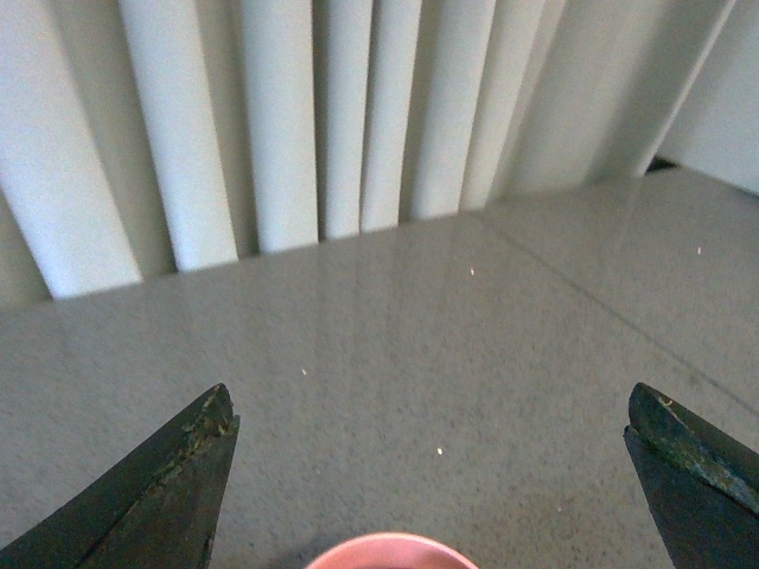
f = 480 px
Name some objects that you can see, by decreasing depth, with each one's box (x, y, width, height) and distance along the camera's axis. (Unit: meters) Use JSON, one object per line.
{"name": "white vertical blind", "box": [509, 0, 223, 192], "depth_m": 0.716}
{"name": "white vertical blind", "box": [461, 0, 85, 210], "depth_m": 0.546}
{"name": "white vertical blind", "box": [412, 0, 83, 218], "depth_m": 0.512}
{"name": "white vertical blind", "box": [361, 0, 60, 231], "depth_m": 0.467}
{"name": "white vertical blind", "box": [314, 0, 58, 239], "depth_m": 0.449}
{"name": "white vertical blind", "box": [242, 0, 76, 252], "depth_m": 0.426}
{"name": "white vertical blind", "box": [0, 0, 141, 298], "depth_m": 0.421}
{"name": "white vertical blind", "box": [120, 0, 117, 270], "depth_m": 0.393}

